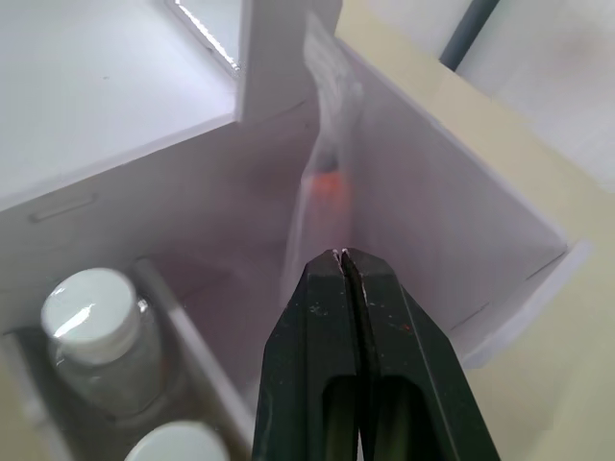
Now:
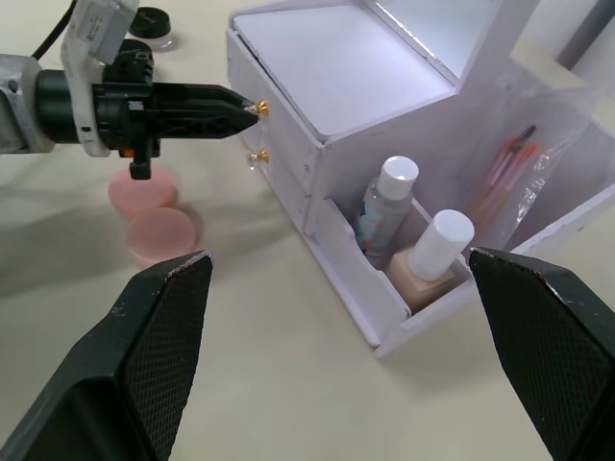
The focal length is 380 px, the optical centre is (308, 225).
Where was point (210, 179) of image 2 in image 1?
out of view
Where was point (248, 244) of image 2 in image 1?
out of view
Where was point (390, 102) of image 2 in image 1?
[97, 141]
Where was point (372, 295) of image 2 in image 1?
out of view
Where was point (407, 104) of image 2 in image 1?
[136, 144]
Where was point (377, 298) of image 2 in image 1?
out of view
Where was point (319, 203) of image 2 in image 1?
out of view
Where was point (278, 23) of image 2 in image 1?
out of view
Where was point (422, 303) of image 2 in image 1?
out of view
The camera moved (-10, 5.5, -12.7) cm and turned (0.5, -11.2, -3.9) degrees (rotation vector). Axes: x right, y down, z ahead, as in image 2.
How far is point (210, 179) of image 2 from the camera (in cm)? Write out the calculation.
Match in image 1: out of view, so can't triangulate
Depth by eye: about 36.0 cm
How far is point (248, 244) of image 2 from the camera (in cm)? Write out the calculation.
Match in image 1: out of view, so can't triangulate
Depth by eye: about 32.6 cm
